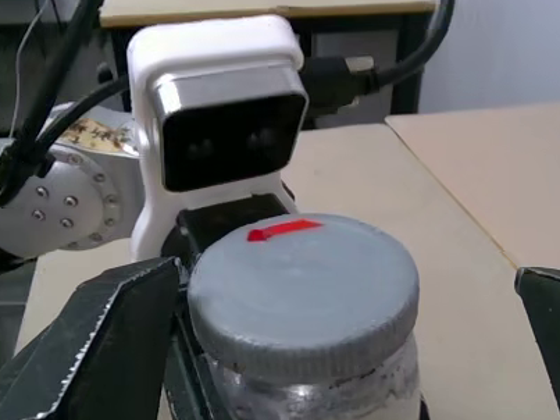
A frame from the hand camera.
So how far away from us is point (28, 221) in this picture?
0.236 m
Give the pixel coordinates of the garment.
Garment not visible
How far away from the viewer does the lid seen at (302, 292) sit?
0.102 m
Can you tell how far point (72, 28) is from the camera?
0.159 m
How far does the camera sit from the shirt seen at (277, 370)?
Not in frame
